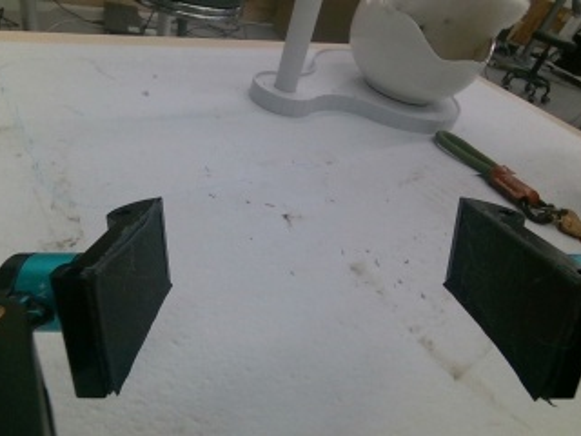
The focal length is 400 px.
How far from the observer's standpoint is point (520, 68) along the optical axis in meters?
3.42

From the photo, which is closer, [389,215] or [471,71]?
[389,215]

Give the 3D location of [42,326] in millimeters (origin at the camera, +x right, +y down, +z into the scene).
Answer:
(-46, 20, 71)

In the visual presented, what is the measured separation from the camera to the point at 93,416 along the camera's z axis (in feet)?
0.43

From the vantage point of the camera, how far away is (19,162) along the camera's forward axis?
20.9 cm

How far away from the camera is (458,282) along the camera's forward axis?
10.4cm

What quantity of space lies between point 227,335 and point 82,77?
242 millimetres

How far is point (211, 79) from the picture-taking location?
1.154ft

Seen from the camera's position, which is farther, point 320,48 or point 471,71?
point 320,48

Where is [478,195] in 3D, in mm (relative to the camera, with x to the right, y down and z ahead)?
(153, -19, 327)

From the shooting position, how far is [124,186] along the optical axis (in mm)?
219

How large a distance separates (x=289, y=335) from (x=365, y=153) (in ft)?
0.63

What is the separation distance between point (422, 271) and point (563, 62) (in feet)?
14.75

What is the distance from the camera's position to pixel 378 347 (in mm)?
186

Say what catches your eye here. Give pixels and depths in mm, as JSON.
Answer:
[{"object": "keychain", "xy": [525, 191], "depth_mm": 327}]

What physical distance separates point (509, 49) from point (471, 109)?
3839mm

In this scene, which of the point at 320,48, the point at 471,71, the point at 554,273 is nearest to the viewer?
the point at 554,273

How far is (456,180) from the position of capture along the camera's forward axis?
1.103 feet
